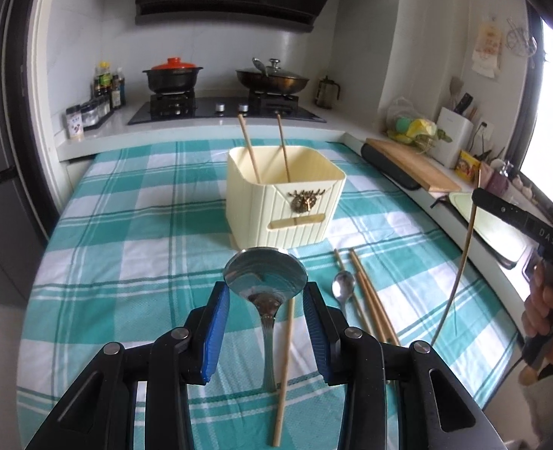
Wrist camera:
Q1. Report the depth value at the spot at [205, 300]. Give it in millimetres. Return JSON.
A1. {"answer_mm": 283}

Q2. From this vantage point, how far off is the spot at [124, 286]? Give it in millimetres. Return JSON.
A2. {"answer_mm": 269}

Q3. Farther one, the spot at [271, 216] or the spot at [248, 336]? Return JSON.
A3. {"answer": "spot at [271, 216]"}

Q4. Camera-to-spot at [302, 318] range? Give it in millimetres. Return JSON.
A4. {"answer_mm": 285}

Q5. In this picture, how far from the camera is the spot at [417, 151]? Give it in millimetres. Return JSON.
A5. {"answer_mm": 815}

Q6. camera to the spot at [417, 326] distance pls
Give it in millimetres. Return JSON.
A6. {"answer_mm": 290}

